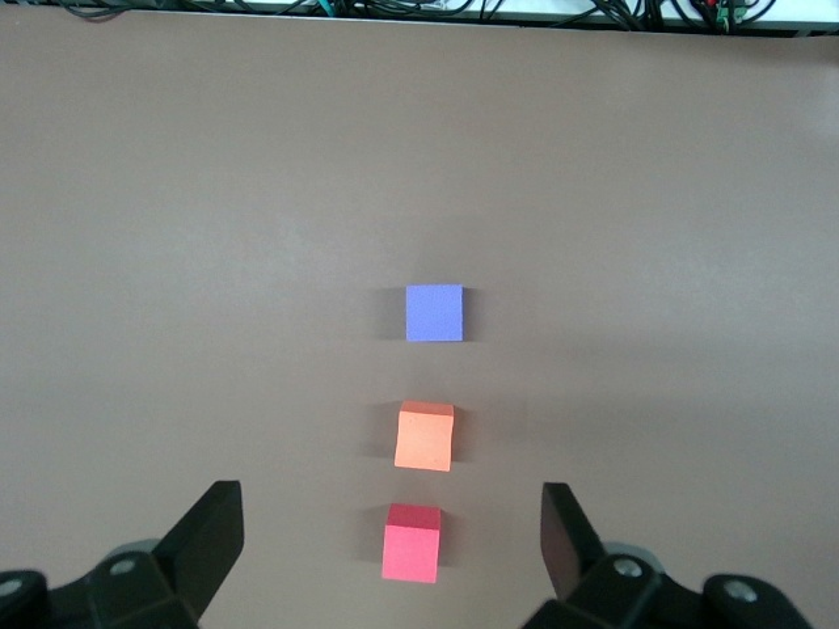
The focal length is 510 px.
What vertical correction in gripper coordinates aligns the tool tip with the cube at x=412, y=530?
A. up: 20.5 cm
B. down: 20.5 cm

B.

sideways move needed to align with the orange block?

right: 1.3 cm

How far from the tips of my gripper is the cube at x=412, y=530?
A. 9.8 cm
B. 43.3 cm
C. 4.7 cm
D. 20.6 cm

B.

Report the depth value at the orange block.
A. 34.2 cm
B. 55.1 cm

B.

